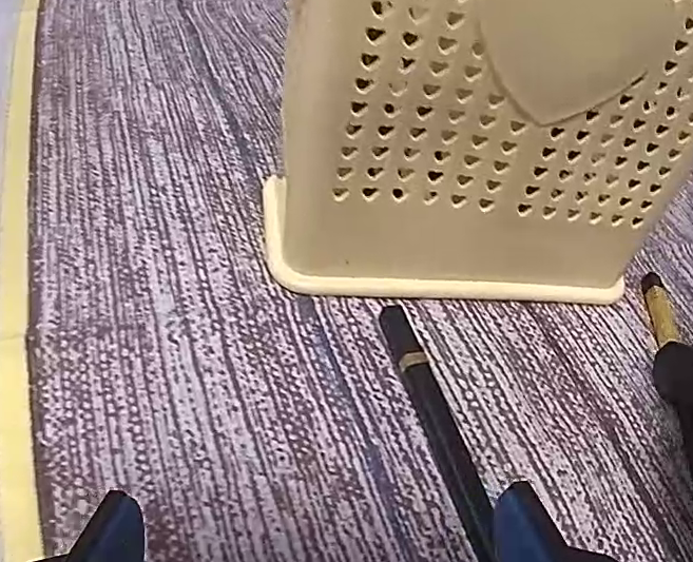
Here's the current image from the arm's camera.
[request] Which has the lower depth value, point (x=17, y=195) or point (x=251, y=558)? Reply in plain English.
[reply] Of point (x=17, y=195) and point (x=251, y=558), the shallower in depth is point (x=251, y=558).
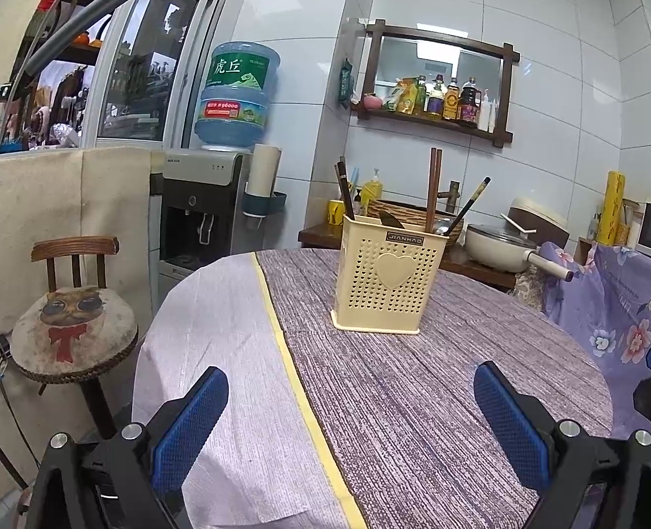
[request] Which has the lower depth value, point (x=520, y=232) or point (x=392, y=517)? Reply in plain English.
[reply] Of point (x=520, y=232) and point (x=392, y=517), the shallower in depth is point (x=392, y=517).
